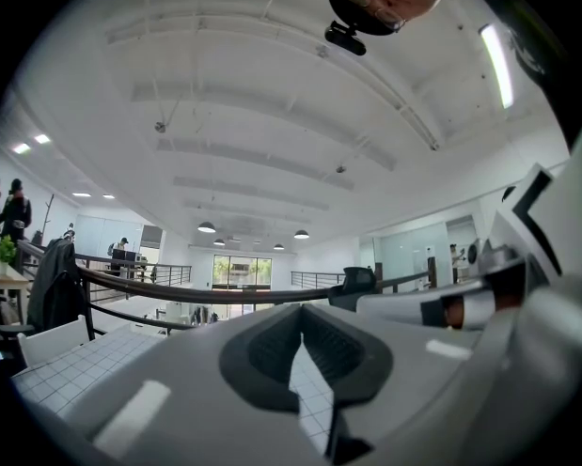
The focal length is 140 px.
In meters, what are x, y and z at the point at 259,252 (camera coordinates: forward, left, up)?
(6.090, 1.355, -0.841)

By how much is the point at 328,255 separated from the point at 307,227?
157.4 centimetres

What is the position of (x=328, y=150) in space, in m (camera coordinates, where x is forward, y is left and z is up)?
(2.828, -0.821, 1.831)

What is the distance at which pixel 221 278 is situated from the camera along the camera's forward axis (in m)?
5.539

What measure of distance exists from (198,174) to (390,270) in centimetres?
696.1

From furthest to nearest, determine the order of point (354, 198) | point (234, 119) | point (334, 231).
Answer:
1. point (334, 231)
2. point (354, 198)
3. point (234, 119)

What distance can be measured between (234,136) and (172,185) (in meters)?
2.691

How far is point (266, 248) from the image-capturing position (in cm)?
621.5

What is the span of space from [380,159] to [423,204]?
1.395m

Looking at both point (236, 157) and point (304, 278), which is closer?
point (236, 157)

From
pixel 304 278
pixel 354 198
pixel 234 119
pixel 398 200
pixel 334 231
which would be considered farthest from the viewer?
pixel 304 278

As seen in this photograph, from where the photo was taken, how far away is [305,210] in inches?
207.88

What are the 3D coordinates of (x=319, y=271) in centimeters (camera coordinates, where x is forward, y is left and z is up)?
(527.3, -107.8, -146.8)

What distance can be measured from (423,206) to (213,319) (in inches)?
314.38

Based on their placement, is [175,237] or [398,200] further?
[175,237]

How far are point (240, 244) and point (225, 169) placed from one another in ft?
11.108

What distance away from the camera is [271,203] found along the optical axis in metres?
4.831

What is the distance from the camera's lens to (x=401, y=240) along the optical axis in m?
4.326

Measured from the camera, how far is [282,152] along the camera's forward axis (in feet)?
9.835

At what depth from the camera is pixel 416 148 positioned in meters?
2.210

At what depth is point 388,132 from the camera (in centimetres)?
209.6

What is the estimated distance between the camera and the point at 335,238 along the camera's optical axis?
4.733 m

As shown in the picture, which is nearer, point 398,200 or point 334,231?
point 398,200
